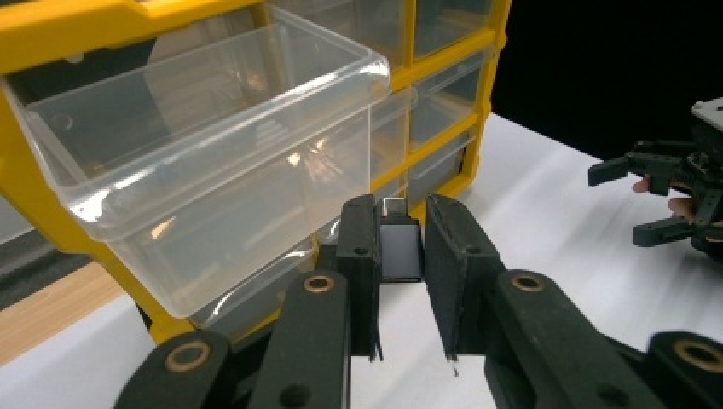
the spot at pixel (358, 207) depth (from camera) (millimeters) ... 99
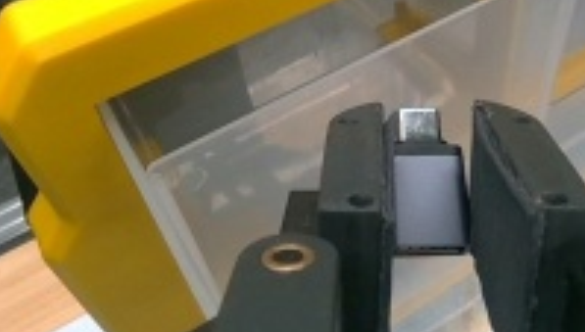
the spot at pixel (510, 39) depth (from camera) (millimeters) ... 154
